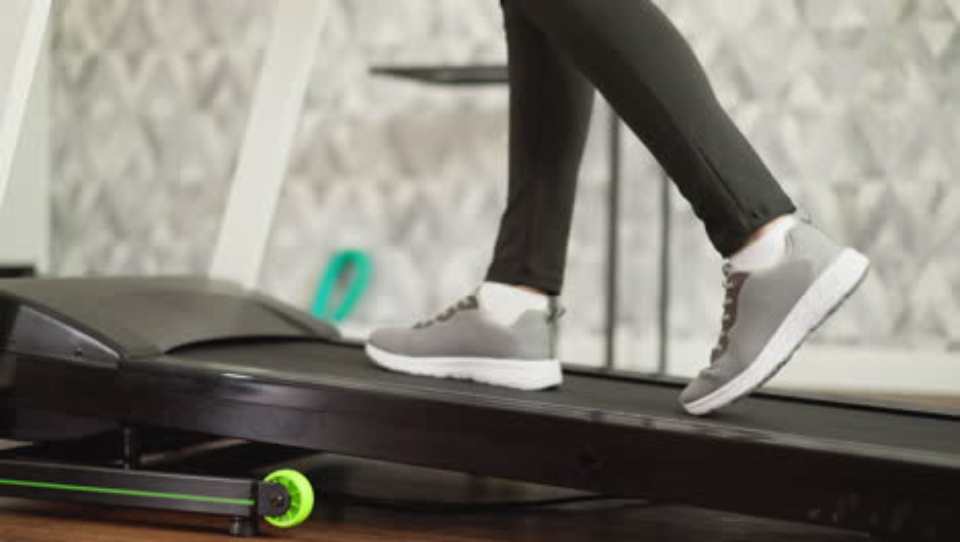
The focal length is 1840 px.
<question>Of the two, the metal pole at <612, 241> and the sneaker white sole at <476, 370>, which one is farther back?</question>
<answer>The metal pole.</answer>
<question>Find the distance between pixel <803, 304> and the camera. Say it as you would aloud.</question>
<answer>Two hundred nine centimetres.</answer>
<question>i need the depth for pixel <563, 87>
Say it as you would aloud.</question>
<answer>Two hundred thirty-seven centimetres.</answer>
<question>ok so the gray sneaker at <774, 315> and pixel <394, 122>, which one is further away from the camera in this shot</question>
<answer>Pixel <394, 122>.</answer>
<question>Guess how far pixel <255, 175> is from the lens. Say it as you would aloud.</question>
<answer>Three hundred twenty-two centimetres.</answer>
